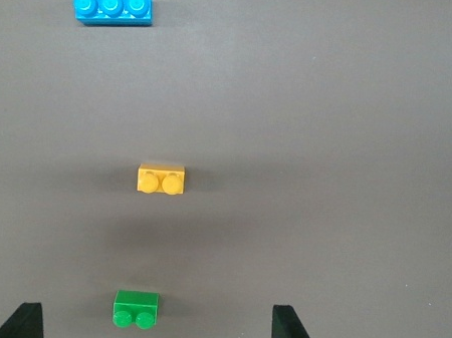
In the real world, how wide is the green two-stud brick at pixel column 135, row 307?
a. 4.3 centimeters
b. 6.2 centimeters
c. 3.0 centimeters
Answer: a. 4.3 centimeters
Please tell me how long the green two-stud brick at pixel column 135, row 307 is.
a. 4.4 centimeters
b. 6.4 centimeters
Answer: b. 6.4 centimeters
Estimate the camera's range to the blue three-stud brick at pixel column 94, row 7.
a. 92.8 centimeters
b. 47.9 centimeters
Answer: b. 47.9 centimeters
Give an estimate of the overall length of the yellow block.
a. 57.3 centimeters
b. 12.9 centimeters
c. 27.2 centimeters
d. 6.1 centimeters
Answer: d. 6.1 centimeters
